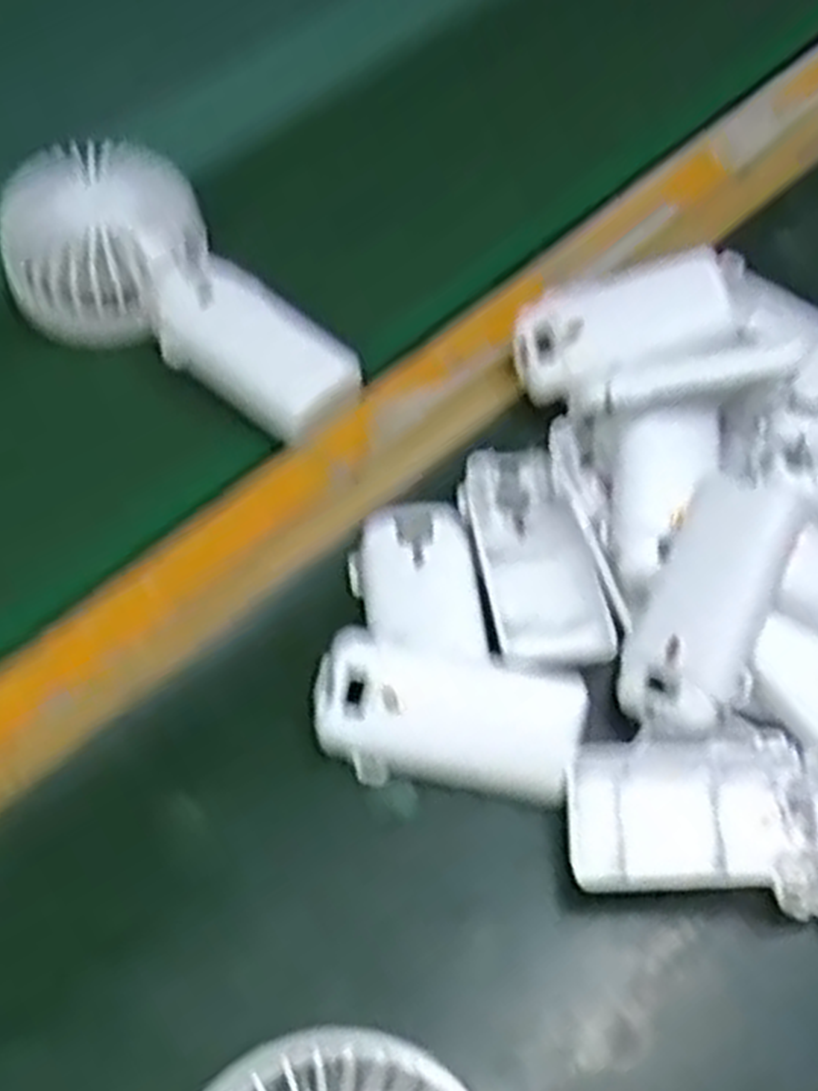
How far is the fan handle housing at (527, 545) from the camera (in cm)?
47.7
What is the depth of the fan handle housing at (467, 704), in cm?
42.9
